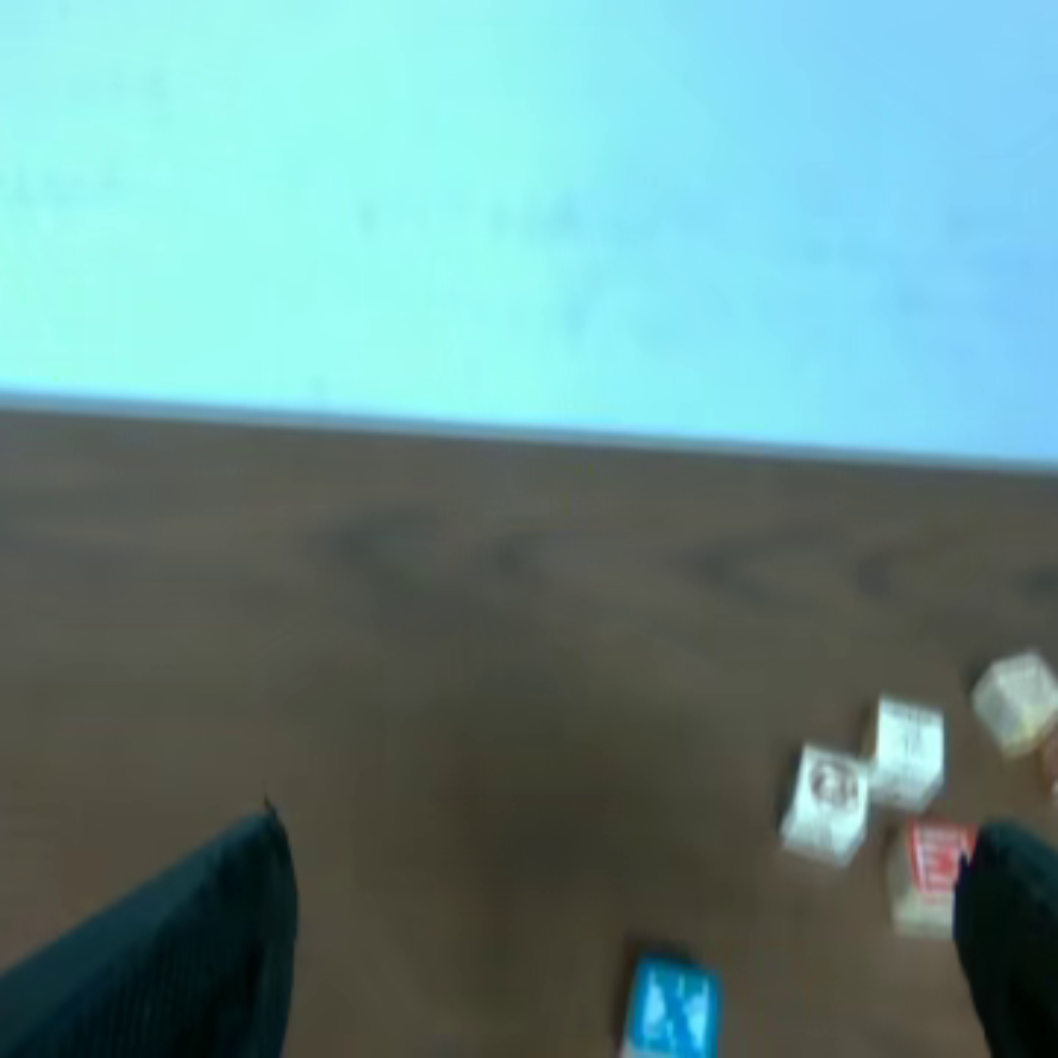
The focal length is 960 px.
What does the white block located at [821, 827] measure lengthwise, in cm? Approximately 4.6 cm
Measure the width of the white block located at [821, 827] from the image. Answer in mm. Approximately 32 mm
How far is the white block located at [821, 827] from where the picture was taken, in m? Approximately 0.407 m
